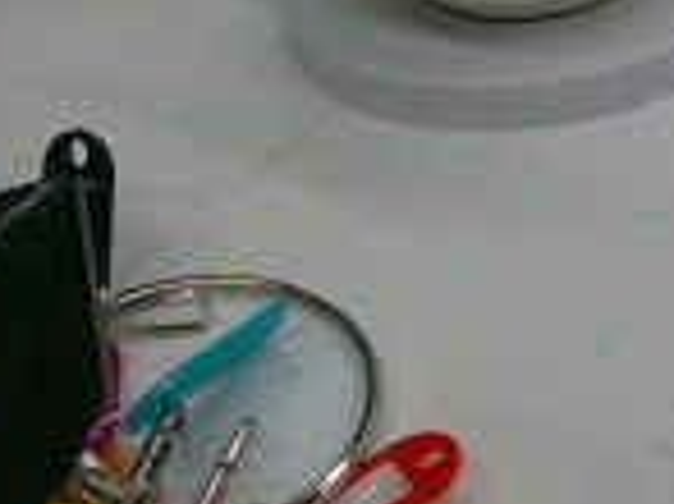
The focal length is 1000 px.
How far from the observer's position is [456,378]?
0.719 feet

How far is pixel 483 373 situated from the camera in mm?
218

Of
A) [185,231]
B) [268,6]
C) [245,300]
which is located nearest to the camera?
[245,300]

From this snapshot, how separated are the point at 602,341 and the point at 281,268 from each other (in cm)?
8.5

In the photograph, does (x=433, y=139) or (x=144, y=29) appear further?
(x=144, y=29)

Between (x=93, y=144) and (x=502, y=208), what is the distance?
0.103 meters

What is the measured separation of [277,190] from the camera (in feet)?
0.932

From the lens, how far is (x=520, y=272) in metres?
0.239

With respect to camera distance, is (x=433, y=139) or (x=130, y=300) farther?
(x=433, y=139)

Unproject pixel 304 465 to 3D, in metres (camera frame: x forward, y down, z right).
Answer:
(0.210, 0.043, -0.006)

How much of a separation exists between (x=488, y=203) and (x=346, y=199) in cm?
4.0

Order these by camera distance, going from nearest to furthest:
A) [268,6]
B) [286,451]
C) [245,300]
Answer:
[286,451], [245,300], [268,6]

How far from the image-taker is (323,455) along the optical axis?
211mm

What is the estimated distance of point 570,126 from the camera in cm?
27.9

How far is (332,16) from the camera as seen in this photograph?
32.7 cm

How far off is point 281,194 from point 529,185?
6.9 centimetres

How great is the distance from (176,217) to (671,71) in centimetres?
14.7

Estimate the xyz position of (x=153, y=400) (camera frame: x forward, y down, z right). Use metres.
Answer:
(0.206, 0.029, -0.035)

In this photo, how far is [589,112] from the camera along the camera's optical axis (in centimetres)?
27.8

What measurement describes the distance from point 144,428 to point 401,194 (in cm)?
9.2

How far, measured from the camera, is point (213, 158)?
30.4 cm

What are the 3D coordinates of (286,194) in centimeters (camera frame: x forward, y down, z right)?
(28.2, -1.6, -1.3)
